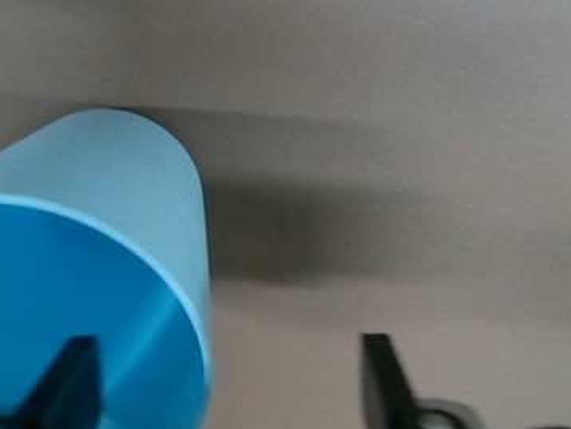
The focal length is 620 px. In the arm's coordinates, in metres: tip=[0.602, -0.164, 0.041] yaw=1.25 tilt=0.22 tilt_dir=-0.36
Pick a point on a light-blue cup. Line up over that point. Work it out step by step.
Light-blue cup: at (69, 235)
Spot straight below the gripper: (239, 257)
Gap right in the image ≈ -0.058 m
Gap up in the image ≈ 0.008 m
Image right, in the arm's axes = (cos(yaw), sin(yaw)) = (cos(1.25), sin(1.25)) = (0.315, 0.949)
Image up, in the arm's axes = (-sin(yaw), cos(yaw)) = (-0.949, 0.315)
Move = gap right * image right + gap up * image up = -0.058 * (0.315, 0.949) + 0.008 * (-0.949, 0.315) = (-0.026, -0.053) m
Goal = tip + move = (0.602, -0.164) + (-0.026, -0.053) = (0.576, -0.217) m
Distance to move = sqrt((-0.026)^2 + (-0.053)^2) = 0.059 m
Lined up before moving (within 0.02 m)? 0.059 >= 0.02, so no
